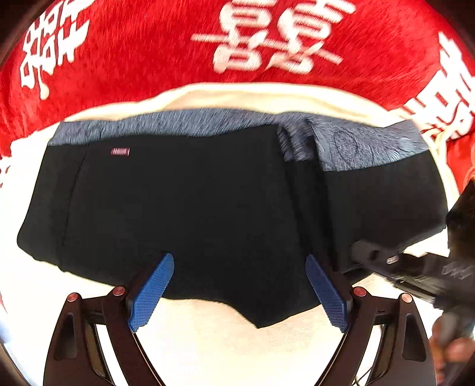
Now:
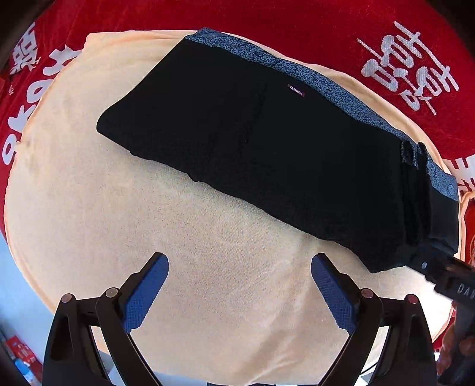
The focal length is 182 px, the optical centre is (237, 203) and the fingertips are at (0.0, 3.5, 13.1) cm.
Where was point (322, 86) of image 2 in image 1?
[149, 126]
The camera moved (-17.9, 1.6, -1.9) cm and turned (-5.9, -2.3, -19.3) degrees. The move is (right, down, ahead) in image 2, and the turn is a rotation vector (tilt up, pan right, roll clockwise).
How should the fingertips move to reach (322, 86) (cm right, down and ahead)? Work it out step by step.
Same point in image 1: (149, 126)
Lens distortion: too large to triangulate
Estimated depth ~ 17.8 cm
Right of the camera ~ 10.7 cm
Down from the camera ~ -15.0 cm
Offset = (right, down, depth) - fingertips = (10.7, -15.0, 17.8) - (0.0, 3.5, 13.1) = (10.7, -18.5, 4.7) cm
Between the fingers? no
